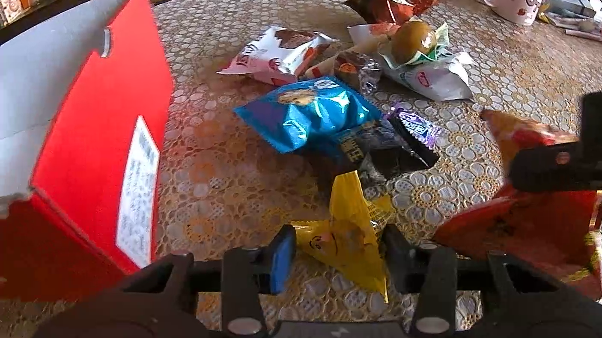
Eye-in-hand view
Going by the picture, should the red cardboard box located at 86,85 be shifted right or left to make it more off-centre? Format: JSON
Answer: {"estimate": "left"}
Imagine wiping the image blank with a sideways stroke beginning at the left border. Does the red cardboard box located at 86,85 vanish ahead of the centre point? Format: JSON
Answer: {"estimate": "yes"}
